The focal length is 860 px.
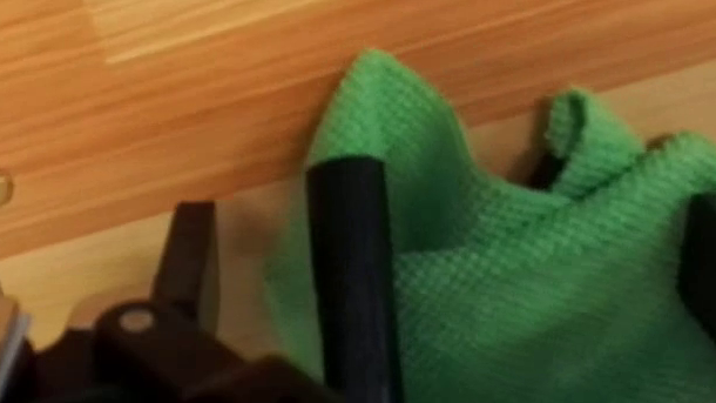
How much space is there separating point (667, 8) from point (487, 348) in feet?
0.234

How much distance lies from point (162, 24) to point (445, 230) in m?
0.067

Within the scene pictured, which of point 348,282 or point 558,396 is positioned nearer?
point 348,282

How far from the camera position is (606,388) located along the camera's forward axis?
0.168 metres

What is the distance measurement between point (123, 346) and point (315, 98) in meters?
0.072

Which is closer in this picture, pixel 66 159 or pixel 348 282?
pixel 348 282

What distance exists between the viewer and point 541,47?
16.3 centimetres

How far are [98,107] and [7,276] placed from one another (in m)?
0.042

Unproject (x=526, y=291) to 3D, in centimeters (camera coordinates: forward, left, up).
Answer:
(16.2, -3.1, -1.6)

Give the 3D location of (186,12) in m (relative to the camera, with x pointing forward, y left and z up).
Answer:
(0.161, 0.033, 0.036)

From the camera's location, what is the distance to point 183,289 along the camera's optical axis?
0.125 m

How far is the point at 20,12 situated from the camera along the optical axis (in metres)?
0.161

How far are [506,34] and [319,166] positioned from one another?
1.76 inches

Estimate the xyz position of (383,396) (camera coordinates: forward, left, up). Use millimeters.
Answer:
(146, -4, -32)

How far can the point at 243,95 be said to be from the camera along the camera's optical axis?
0.166 meters

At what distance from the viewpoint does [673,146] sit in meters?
0.160

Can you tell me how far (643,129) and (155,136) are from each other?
3.74 inches

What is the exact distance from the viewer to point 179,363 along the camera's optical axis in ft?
0.344

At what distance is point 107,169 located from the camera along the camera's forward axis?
17.0cm

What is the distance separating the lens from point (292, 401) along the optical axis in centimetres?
9.2
